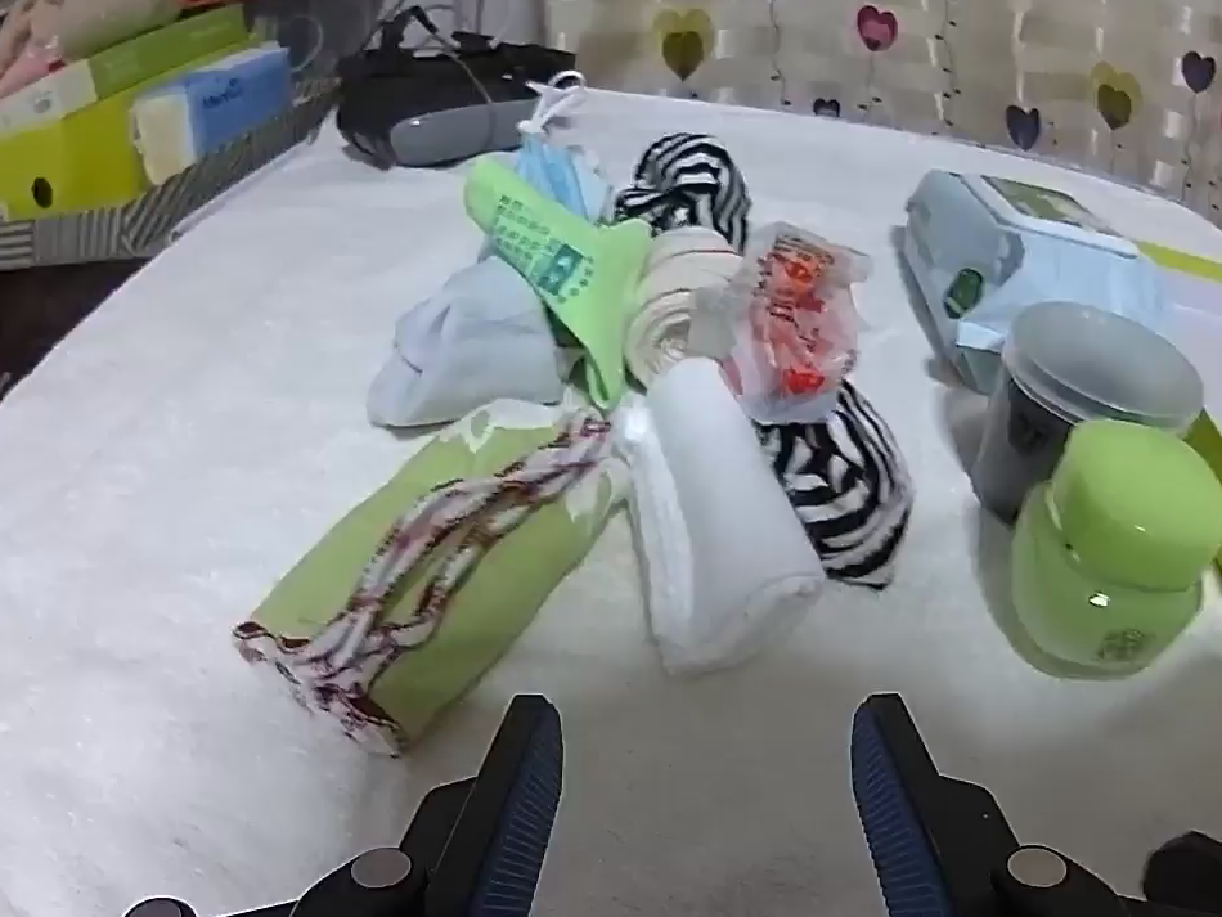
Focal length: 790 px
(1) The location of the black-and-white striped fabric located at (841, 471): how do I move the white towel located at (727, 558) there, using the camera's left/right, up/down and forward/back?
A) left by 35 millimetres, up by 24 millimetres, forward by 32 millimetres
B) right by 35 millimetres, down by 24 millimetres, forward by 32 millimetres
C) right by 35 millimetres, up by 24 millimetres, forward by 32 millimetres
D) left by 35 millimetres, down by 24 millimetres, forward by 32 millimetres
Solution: C
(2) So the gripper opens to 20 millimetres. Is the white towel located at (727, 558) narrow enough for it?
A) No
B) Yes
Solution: A
